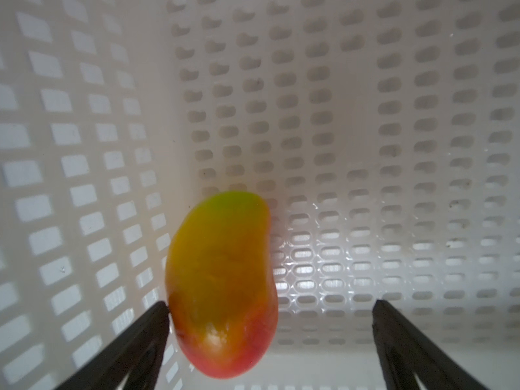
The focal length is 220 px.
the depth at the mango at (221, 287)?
8.4 centimeters
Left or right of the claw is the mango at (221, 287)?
left
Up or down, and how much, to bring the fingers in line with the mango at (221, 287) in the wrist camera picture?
up: 1.9 centimeters
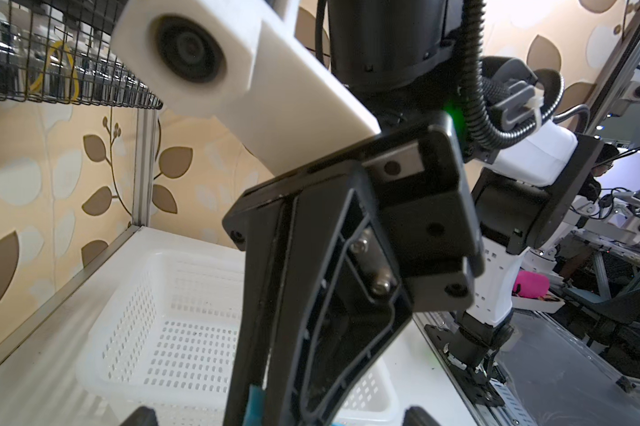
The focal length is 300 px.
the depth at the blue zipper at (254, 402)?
8.6 centimeters
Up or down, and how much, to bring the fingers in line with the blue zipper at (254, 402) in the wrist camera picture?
up: 1.3 centimeters
